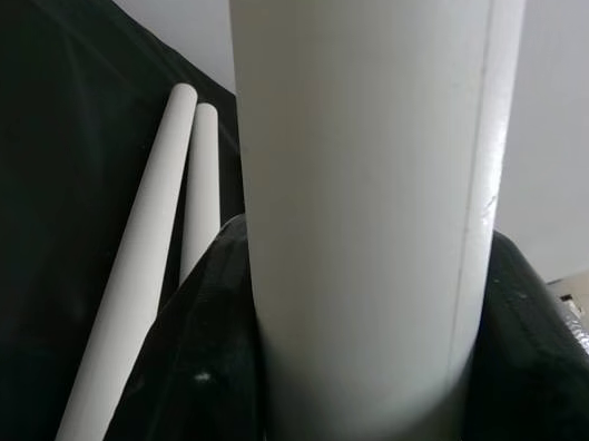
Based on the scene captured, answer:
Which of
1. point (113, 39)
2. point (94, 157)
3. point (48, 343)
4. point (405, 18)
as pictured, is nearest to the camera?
point (405, 18)

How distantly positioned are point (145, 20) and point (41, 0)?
9.4 centimetres

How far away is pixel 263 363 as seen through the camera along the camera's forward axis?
6.5 cm

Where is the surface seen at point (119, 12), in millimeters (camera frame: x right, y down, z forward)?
(-195, -232, 502)

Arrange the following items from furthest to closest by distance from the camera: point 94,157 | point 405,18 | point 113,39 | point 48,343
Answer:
point 113,39, point 94,157, point 48,343, point 405,18

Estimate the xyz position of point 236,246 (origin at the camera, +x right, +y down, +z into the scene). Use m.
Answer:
(-0.009, 0.004, 0.072)

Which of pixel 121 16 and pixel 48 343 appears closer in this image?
pixel 48 343

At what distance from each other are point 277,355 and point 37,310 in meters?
0.26

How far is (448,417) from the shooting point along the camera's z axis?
0.205 ft

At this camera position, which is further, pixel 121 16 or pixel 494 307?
pixel 121 16

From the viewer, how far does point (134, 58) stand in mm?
505

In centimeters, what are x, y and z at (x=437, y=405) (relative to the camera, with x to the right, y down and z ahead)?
(1.9, 2.5, 6.1)

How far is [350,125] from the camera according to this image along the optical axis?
2.02 inches

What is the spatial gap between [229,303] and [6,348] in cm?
23.7

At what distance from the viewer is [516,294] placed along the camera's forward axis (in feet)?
0.20

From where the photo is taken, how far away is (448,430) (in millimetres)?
64

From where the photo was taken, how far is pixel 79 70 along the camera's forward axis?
0.42 metres

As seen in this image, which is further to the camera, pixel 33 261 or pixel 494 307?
pixel 33 261

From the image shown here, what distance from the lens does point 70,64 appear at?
0.41 metres

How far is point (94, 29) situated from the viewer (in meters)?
0.47

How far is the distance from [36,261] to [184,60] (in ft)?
1.12

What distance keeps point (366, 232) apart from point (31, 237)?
290mm

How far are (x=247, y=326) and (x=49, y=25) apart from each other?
458mm
